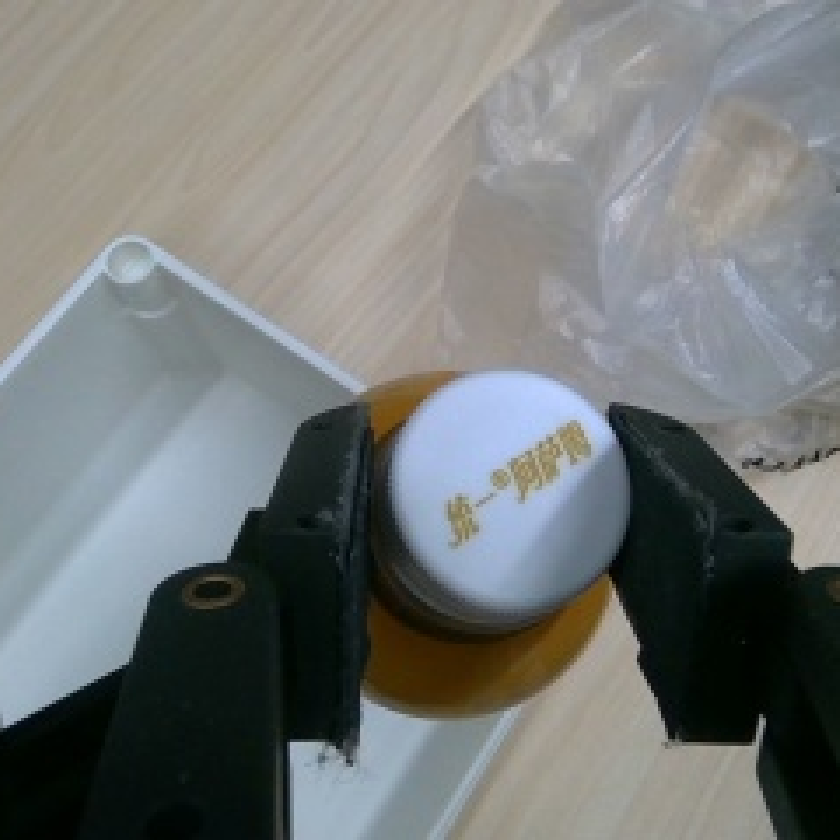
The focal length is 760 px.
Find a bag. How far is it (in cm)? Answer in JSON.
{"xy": [803, 239], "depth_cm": 29.4}
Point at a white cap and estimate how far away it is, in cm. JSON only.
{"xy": [502, 498], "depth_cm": 8.9}
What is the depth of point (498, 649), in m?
0.111
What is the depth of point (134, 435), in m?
0.326
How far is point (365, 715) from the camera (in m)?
0.300
